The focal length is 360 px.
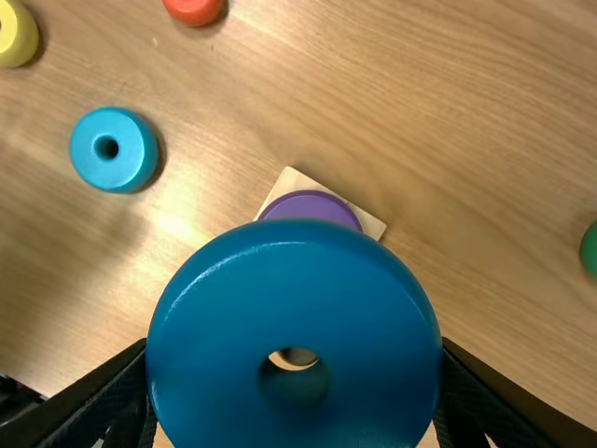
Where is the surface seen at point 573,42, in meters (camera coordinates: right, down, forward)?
(0.202, -0.132, 0.258)

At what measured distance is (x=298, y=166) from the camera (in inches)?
10.79

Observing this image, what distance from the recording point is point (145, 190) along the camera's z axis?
0.28 metres

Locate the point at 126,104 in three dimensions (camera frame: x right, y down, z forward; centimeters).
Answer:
(-12.7, -9.3, 27.4)

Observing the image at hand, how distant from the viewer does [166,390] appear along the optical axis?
77 mm

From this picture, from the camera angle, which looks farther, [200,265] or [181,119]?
[181,119]

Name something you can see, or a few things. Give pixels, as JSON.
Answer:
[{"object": "dark blue ring", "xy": [211, 321]}, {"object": "purple ring", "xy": [312, 207]}]

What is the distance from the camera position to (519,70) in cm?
26.2

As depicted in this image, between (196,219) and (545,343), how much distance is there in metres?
0.29

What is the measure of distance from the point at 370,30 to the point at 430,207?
0.14 m

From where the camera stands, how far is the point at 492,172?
270 millimetres

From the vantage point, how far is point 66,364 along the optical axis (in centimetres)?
29.5

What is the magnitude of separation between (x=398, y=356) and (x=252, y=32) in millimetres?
261

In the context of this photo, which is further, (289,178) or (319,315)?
(289,178)

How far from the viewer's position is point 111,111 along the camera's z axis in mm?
256

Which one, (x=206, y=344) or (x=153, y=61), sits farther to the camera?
(x=153, y=61)

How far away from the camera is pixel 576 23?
0.844 feet

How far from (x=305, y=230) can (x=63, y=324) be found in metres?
0.30
